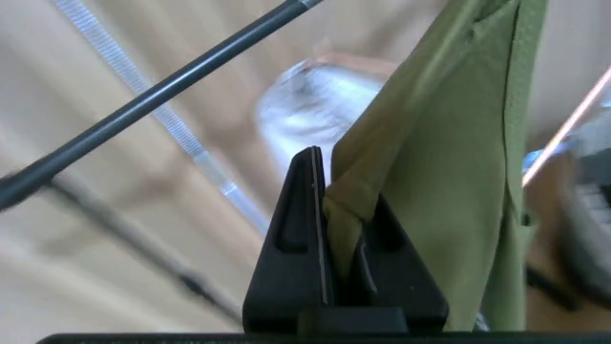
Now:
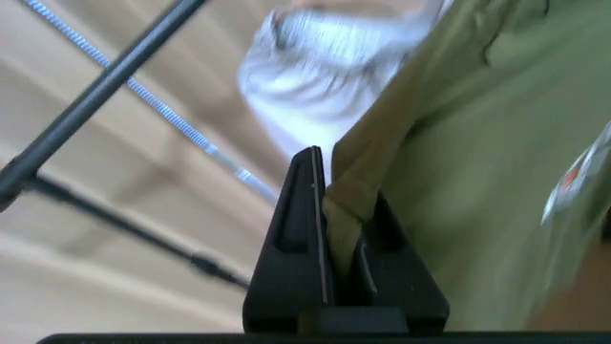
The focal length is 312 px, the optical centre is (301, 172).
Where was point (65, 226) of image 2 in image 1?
[51, 225]
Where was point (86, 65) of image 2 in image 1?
[110, 77]
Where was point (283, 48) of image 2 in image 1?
[301, 93]
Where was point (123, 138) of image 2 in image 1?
[129, 147]
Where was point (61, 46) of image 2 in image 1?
[91, 57]
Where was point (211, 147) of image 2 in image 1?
[211, 167]
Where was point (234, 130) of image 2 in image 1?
[236, 154]
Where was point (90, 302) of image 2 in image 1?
[56, 306]
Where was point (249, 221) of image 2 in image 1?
[234, 242]
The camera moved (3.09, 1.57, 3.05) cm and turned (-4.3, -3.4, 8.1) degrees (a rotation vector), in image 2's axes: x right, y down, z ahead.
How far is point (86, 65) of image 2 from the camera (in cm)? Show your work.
Same point in image 1: (110, 77)
Lens distortion: small
Without the rotation = (110, 77) rotated by (4.3, 3.4, -8.1) degrees = (118, 81)
Parallax in x = 118 - 86 = 32 px
Pixels from centre = 118 - 301 = -183 px
Depth = (focal length * move right - pixels from centre * move ahead) / parallax = (312 * 3.09 - (-183) * 3.05) / 32 = (964.08 - (-558.15)) / 32 = 1522.23 / 32 = 47.6 cm
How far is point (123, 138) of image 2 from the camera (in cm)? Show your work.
Same point in image 1: (129, 147)
Lens distortion: small
Without the rotation = (129, 147) rotated by (4.3, 3.4, -8.1) degrees = (148, 147)
Parallax in x = 148 - 123 = 25 px
Pixels from centre = 148 - 301 = -153 px
Depth = (focal length * move right - pixels from centre * move ahead) / parallax = (312 * 3.09 - (-153) * 3.05) / 25 = (964.08 - (-466.65)) / 25 = 1430.73 / 25 = 57.2 cm
